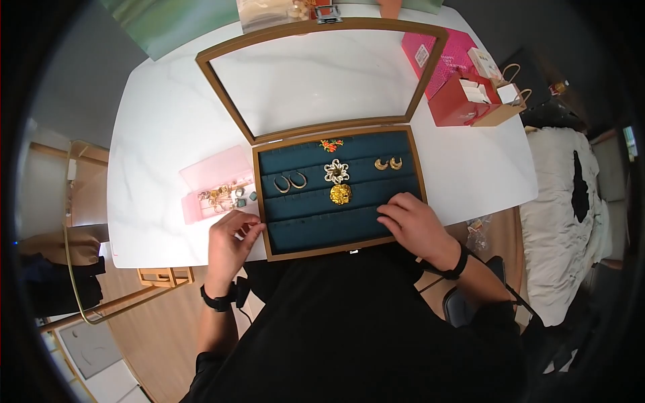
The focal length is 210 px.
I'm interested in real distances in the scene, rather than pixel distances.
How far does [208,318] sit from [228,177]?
311 mm

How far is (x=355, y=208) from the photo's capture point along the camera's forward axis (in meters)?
0.414

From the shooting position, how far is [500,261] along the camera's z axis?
0.701 meters

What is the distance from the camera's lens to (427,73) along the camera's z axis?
0.269 metres

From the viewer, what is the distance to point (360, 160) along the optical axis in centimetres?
42.6

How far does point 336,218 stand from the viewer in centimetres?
41.8

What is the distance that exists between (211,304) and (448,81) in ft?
2.160

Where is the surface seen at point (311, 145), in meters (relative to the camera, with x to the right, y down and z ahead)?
(-0.037, -0.131, 0.422)

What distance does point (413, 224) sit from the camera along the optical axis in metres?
0.316

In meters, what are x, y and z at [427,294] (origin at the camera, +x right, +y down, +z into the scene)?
(0.548, 0.480, 0.982)

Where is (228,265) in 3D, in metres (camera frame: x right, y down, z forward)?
(-0.169, 0.097, 0.306)

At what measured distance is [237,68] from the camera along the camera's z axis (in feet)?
1.416

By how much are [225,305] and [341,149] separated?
0.392 m

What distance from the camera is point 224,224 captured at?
311mm

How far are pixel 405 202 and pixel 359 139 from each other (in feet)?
0.574

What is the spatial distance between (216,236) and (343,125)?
328 millimetres

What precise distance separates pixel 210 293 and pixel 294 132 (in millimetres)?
356

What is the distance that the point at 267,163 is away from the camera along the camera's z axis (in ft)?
1.379
